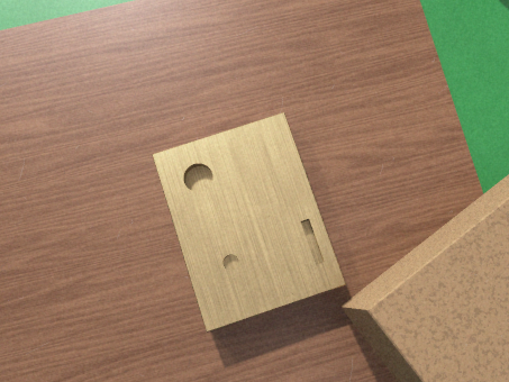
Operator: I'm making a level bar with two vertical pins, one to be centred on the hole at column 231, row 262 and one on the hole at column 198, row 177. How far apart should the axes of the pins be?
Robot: 60 millimetres
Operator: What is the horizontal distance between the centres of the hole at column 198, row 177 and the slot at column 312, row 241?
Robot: 85 millimetres
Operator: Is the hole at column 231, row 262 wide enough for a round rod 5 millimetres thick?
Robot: yes
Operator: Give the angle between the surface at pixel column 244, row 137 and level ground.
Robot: 0 degrees
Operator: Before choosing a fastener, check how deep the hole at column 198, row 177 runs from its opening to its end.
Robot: 7 millimetres
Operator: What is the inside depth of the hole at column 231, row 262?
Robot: 3 millimetres
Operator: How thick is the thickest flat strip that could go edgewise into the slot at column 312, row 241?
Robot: 6 millimetres
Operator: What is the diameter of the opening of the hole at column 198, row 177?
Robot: 19 millimetres
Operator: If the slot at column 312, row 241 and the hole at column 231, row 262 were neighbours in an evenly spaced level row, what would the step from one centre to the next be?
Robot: 54 millimetres
